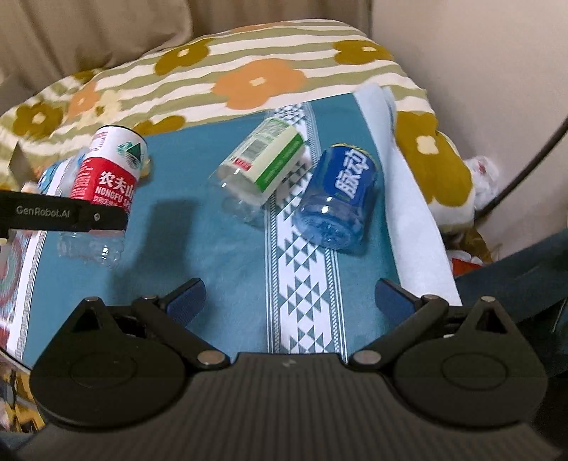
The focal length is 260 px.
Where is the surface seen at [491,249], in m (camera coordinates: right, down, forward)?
(0.617, 0.094, 0.620)

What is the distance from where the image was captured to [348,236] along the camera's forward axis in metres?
0.224

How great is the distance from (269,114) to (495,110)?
60.2 cm

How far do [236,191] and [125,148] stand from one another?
123mm

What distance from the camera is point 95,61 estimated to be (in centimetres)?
107.1

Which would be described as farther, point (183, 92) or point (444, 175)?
point (183, 92)

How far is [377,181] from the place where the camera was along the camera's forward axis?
28.9cm

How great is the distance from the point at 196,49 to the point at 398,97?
825 mm

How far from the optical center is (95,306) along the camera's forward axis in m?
0.071

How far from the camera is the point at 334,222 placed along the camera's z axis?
0.218m

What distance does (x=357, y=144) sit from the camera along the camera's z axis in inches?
12.91

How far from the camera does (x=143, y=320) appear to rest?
0.072 meters

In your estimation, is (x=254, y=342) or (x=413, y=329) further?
(x=254, y=342)

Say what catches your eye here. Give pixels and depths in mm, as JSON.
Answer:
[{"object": "blue cloth", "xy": [213, 254], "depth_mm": 272}]

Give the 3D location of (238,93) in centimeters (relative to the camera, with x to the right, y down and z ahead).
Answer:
(-14.6, -37.2, 72.0)

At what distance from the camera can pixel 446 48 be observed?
1.977 feet

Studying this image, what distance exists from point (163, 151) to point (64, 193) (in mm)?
176

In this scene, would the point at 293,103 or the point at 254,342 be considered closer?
the point at 254,342
